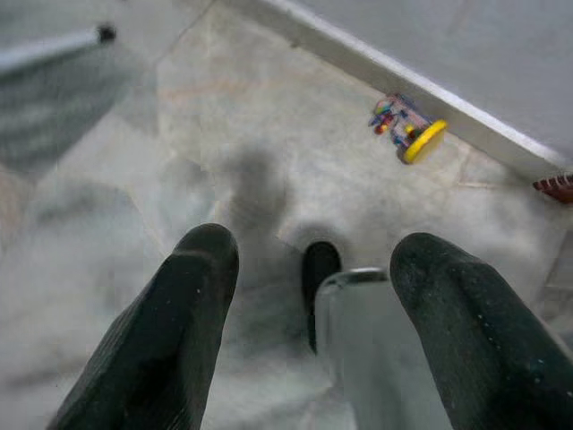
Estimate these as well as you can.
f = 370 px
Prompt: Taking depth into account, what's the distance between the spot at pixel (283,28) and the spot at pixel (217,95)? Answer in cm.
Response: Approximately 17.0 centimeters

Prompt: Please report the distance between the lens and the spot at pixel (283,28). Answer in cm.
Response: Approximately 65.3 centimeters

Prompt: Please report the distance between the lens and the spot at pixel (288,316). Answer in cm.
Response: Approximately 64.1 centimeters

Prompt: If I'm looking through this camera, how far away is the spot at pixel (307,48)? Answer in cm.
Response: Approximately 66.9 centimeters

Prompt: What's the depth of the spot at pixel (217,95) in this frame? Answer in cm.
Response: Approximately 68.0 centimeters

